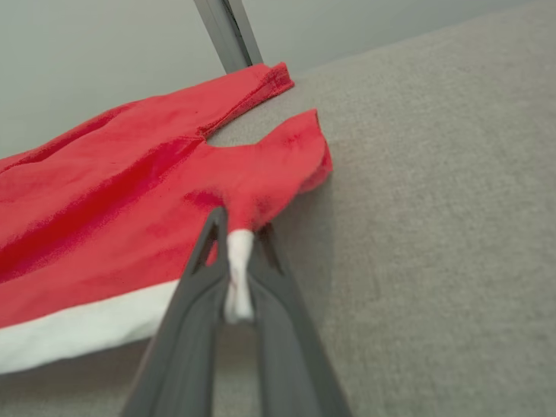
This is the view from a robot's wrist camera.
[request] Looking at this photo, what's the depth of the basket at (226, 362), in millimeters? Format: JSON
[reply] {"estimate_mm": null}
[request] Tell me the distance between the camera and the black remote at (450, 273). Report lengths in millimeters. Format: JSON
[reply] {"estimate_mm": null}
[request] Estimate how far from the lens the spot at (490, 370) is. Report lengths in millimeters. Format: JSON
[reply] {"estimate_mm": 118}
